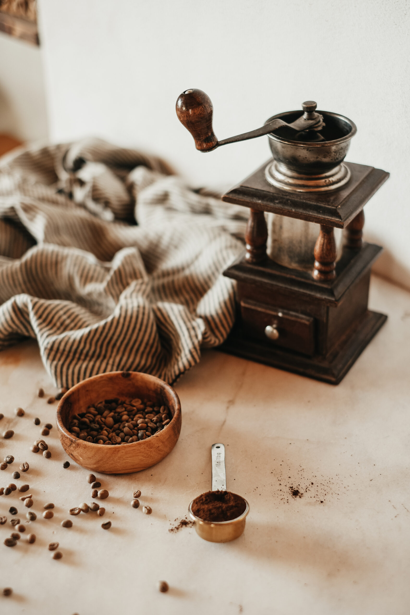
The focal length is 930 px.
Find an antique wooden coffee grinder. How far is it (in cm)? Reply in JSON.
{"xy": [299, 242], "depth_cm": 77.0}
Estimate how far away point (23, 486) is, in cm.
69.6
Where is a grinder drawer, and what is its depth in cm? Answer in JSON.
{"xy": [278, 326], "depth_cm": 80.2}
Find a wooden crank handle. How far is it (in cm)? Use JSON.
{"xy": [197, 118], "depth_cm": 70.1}
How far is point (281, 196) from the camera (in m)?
0.741
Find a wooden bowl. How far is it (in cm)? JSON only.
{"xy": [120, 451], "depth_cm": 68.9}
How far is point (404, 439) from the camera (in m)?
0.732
